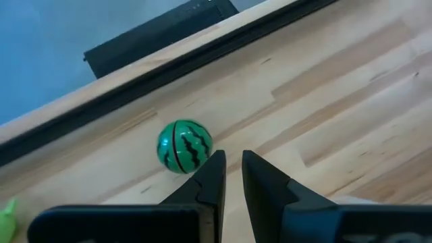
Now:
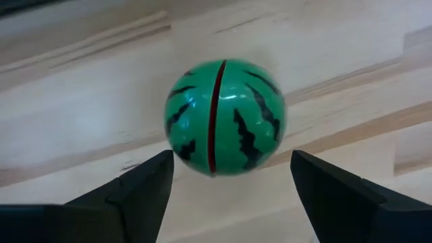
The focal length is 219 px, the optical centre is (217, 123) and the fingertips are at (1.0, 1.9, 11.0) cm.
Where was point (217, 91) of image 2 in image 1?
[173, 133]
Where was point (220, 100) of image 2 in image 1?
[175, 136]
